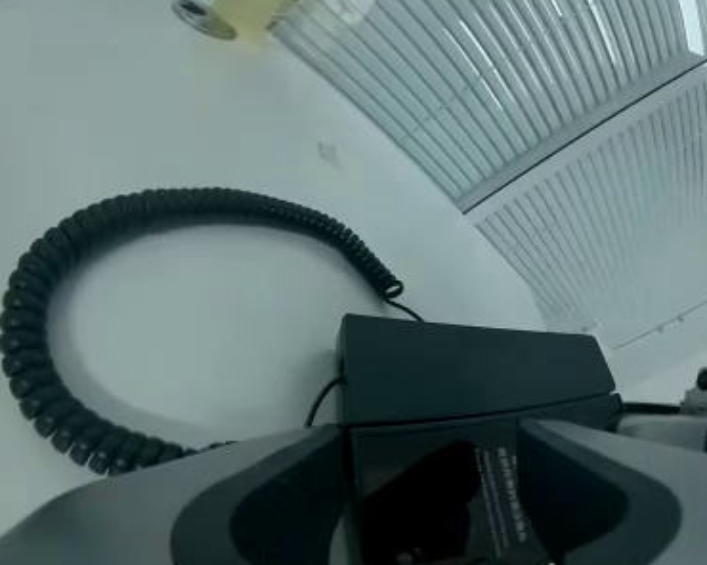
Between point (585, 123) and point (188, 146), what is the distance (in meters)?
0.510

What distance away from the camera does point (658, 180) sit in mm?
363

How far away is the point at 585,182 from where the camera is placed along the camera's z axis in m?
0.410

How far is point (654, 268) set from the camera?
0.540 m

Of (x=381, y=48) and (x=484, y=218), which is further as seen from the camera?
(x=484, y=218)

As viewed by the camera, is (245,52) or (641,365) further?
(641,365)

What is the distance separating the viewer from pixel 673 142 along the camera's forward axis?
29.8 cm

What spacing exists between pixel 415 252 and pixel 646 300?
38.99 inches

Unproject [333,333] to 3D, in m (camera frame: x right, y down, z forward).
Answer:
(-0.011, 0.026, 0.149)

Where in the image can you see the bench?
[42, 123]

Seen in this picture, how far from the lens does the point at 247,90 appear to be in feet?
0.654

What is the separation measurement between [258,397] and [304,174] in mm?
151

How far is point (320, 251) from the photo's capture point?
6.75 inches

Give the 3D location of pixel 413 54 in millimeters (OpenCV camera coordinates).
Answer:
(63, -301, 317)

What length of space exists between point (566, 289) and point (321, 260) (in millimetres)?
755

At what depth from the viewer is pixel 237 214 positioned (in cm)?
13.5

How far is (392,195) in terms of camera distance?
0.940 ft

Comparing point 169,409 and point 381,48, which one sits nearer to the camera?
point 169,409

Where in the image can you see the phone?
(472, 375)
